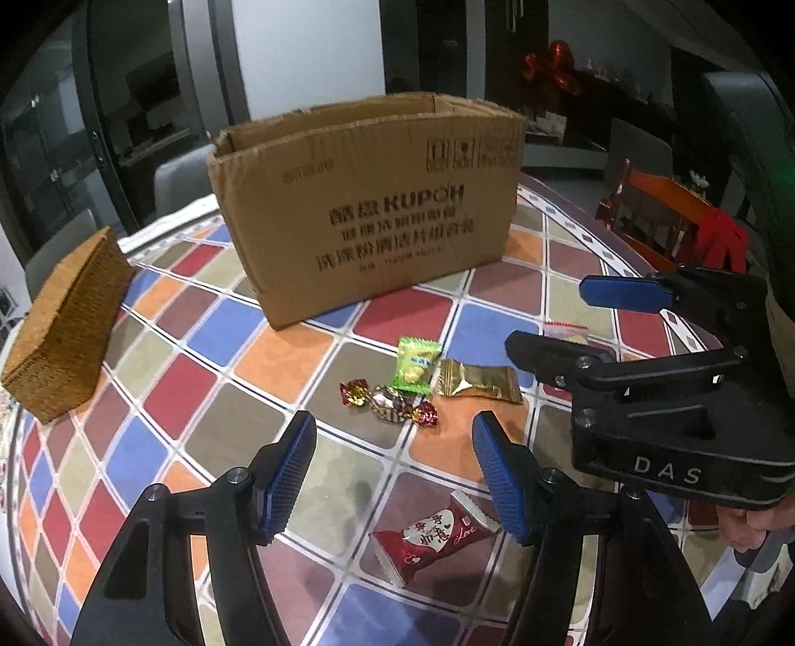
Along the camera's viewing axis, the cardboard box is 18.1 cm out.
The true width of the green packet at <418, 355> is 2.4 cm.
The photo places the green packet at <418, 355> at a depth of 20.7 cm.
The photo places the gold packet at <459, 380> at a depth of 19.6 cm.
